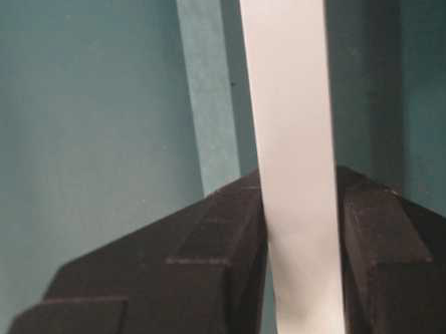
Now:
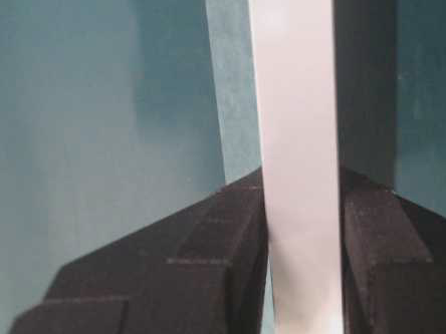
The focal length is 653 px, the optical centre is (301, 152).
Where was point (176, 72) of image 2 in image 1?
[148, 53]
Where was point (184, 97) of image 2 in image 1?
[156, 77]
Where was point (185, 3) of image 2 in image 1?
out of view
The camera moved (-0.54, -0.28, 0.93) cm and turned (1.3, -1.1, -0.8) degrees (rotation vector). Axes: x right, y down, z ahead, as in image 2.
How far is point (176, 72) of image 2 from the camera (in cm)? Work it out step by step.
Match in image 1: (148, 53)
Lens distortion: small
With the camera's turn undone = (148, 53) rotated by (-1.3, 1.1, 0.8) degrees = (163, 66)
Parallax in x = 163 - 176 = -13 px
Pixels from centre = 163 - 301 = -138 px
Depth = (focal length × move right - pixels from centre × move ahead) / parallax = (653 × (-0.54) - (-138) × 0.93) / (-13) = (-352.62 - (-128.34)) / (-13) = -224.28 / (-13) = 17.3 cm
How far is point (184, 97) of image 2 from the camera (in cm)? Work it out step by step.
Match in image 1: (156, 77)
Lens distortion: small
With the camera's turn undone = (156, 77) rotated by (-1.3, 1.1, 0.8) degrees = (170, 90)
Parallax in x = 170 - 184 = -14 px
Pixels from centre = 170 - 301 = -131 px
Depth = (focal length × move right - pixels from centre × move ahead) / parallax = (653 × (-0.54) - (-131) × 0.93) / (-14) = (-352.62 - (-121.83)) / (-14) = -230.79 / (-14) = 16.5 cm
